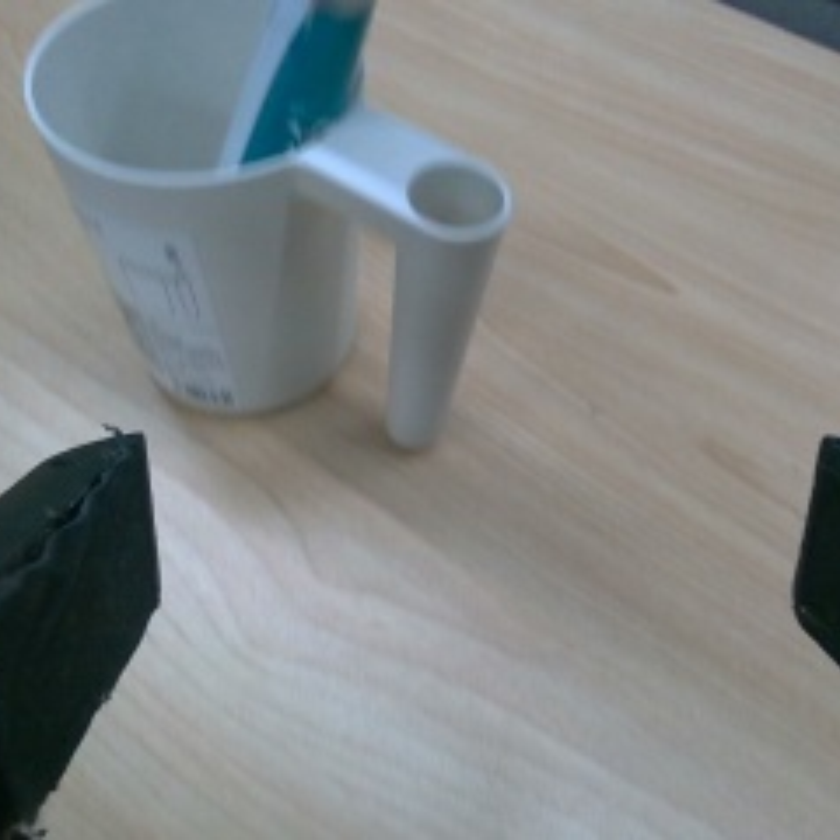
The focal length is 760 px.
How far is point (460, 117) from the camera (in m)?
0.32
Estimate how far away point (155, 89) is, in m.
0.20
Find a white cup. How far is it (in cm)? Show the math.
Position in the image: (225, 243)
Opposite edges: (46, 144), (485, 285)
Size in the image = sqrt((485 - 46)^2 + (285 - 144)^2) = 461 px
Physical size ≈ 9.5 cm
Distance = focal length * physical size / size in the image = 760 * 9.5 / 461 = 15.7 cm
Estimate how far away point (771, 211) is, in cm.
30.2
